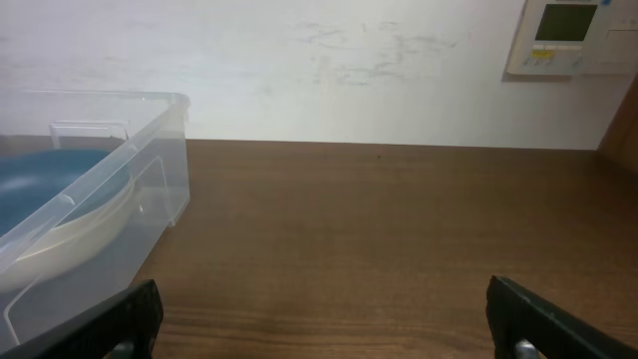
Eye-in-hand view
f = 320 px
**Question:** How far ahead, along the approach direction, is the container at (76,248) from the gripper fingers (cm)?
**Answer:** Approximately 11.1 centimetres.

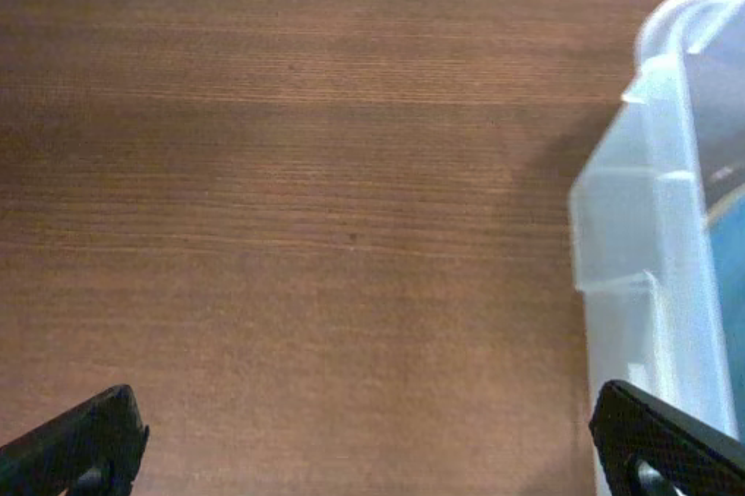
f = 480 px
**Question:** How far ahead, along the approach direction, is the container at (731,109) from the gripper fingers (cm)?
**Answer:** Approximately 15.9 centimetres.

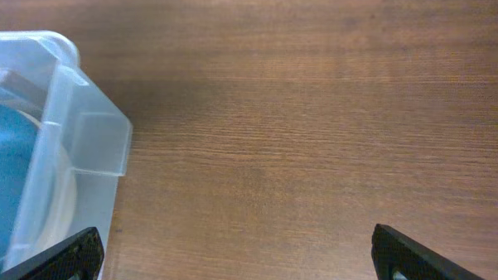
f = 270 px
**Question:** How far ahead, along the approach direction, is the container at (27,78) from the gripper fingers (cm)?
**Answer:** Approximately 19.8 centimetres.

